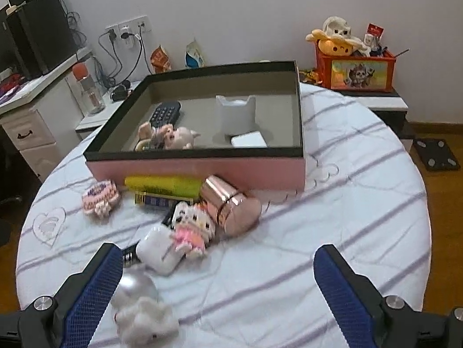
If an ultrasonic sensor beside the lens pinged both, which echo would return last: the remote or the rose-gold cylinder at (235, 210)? the remote
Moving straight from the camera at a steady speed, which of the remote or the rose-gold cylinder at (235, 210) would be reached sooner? the rose-gold cylinder
